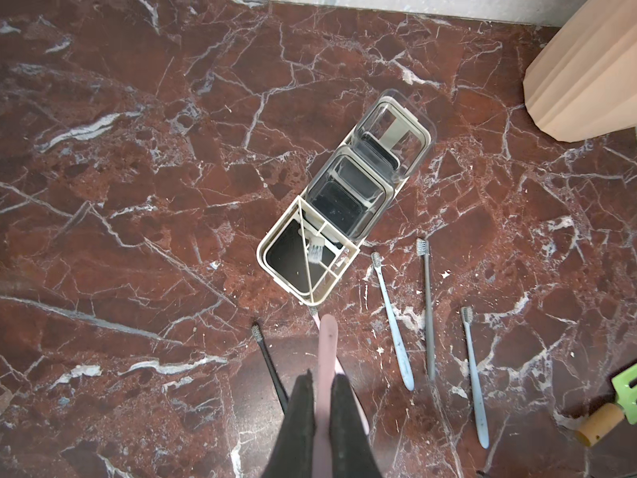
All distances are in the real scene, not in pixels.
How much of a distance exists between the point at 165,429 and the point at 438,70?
61.6cm

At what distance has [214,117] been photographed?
37.2cm

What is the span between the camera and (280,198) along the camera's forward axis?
1.230ft

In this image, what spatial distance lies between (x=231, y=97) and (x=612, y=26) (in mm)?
475

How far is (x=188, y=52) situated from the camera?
375 millimetres

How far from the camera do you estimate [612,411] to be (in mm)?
395

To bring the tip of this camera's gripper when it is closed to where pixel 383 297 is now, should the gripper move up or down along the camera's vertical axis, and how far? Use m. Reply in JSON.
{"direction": "down", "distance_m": 0.028}

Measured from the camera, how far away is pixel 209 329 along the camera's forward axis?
34.7 cm

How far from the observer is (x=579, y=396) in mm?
410

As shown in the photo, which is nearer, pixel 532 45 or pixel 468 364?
pixel 468 364

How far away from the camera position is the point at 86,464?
316 mm

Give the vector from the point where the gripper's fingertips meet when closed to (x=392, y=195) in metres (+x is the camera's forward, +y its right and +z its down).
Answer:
(0.199, 0.080, -0.095)

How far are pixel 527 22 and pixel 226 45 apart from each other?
0.526m

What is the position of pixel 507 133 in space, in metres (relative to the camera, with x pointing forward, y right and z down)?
(0.436, 0.314, -0.163)

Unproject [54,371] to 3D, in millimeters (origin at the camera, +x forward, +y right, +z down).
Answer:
(320, -309, 146)

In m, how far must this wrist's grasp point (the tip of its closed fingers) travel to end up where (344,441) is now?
0.031

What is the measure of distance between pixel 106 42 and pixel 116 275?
29.1cm

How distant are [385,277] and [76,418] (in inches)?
16.21

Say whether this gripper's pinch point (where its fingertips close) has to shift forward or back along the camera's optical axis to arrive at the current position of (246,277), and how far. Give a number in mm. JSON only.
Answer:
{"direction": "forward", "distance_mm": 264}

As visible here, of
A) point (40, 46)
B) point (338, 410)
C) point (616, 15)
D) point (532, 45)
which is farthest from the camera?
point (532, 45)

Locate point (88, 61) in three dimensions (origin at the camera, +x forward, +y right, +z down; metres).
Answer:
(0.356, -0.302, -0.218)

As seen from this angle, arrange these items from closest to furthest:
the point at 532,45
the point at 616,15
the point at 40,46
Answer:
the point at 616,15 < the point at 40,46 < the point at 532,45

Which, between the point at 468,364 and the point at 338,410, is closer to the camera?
the point at 338,410

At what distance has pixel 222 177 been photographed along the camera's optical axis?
0.367 m

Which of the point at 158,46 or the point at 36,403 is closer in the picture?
the point at 36,403

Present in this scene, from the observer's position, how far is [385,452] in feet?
1.190

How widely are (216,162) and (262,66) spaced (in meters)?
0.149
